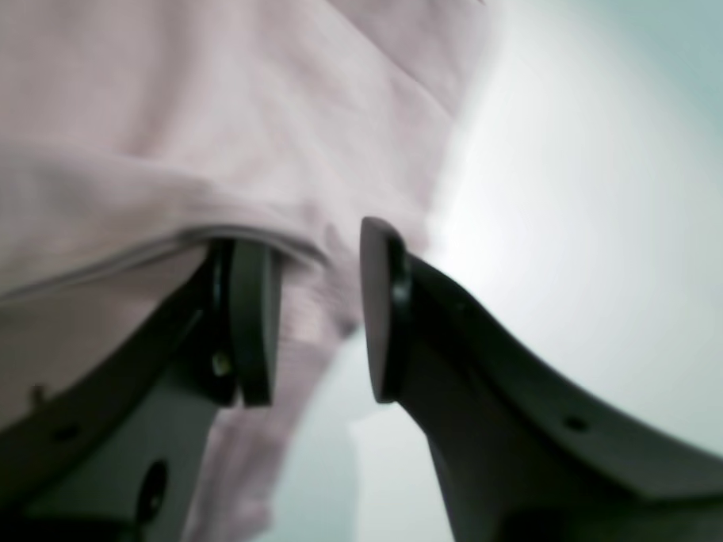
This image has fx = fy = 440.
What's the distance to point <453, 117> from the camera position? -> About 25.0 cm from the camera.
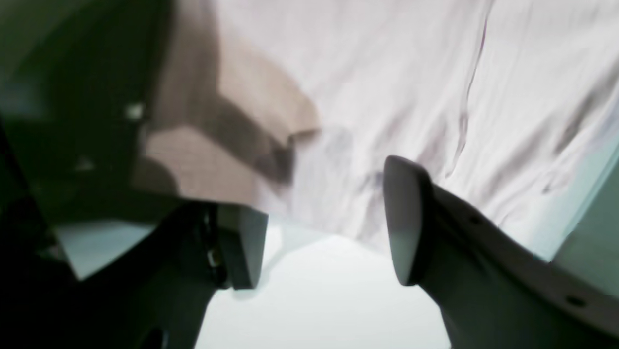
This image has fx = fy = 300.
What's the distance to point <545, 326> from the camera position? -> About 4.8 cm from the camera.
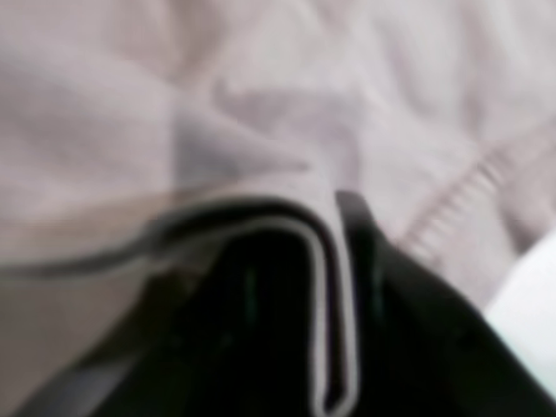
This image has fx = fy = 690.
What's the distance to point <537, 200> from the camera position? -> About 19.6 cm from the camera.
